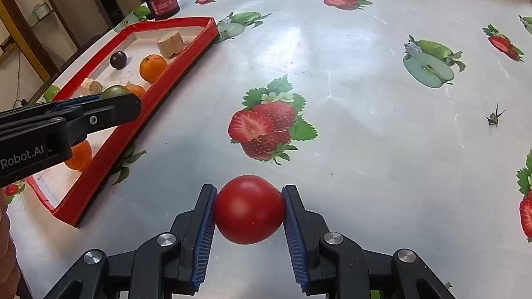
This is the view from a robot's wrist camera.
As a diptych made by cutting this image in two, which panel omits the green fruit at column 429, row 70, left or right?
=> left
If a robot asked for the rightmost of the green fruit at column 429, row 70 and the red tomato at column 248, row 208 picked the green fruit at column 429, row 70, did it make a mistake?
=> no
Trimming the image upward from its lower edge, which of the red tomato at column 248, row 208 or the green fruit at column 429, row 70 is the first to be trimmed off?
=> the red tomato
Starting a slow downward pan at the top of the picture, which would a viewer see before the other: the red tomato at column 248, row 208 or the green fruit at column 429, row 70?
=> the green fruit
